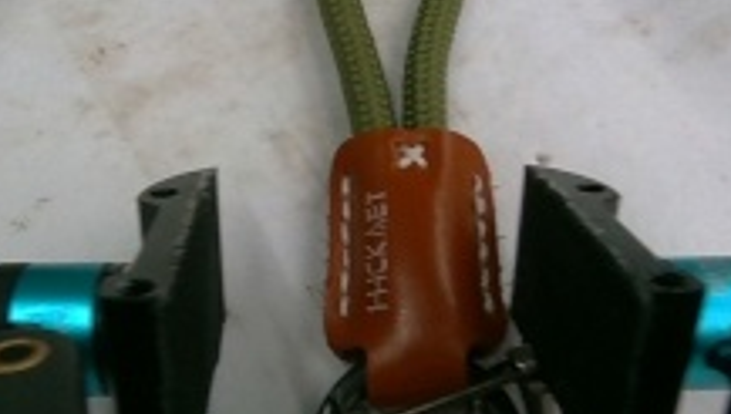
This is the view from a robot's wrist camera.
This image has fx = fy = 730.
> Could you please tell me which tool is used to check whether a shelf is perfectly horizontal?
A spirit level
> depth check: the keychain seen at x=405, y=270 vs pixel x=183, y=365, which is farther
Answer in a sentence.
Seen from the camera, of the keychain seen at x=405, y=270 and pixel x=183, y=365 the further one is the keychain seen at x=405, y=270.
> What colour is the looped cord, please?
The looped cord is olive green.
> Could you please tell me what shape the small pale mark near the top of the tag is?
An X shape
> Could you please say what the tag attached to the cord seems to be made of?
The tag seems to be made of leather.
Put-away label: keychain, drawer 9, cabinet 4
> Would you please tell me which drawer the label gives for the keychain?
Drawer 9
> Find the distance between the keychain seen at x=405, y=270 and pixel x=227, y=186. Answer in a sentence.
The keychain seen at x=405, y=270 and pixel x=227, y=186 are 3.5 cm apart.
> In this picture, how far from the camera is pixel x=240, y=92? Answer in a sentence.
The depth at pixel x=240, y=92 is 12.5 cm.
